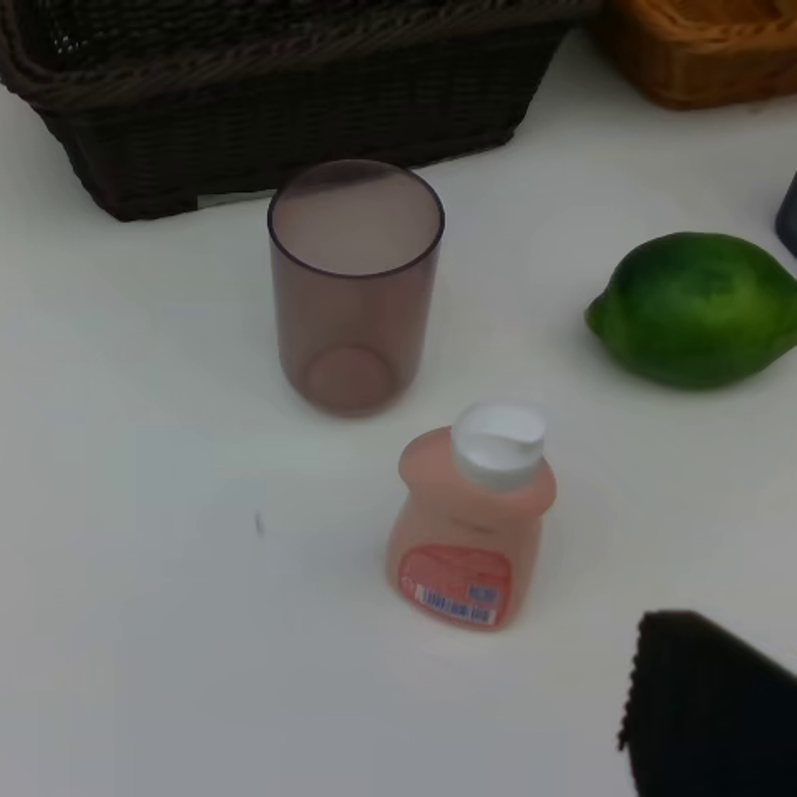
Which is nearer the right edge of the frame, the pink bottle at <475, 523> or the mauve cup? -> the pink bottle
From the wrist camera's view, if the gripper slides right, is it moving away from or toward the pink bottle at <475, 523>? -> toward
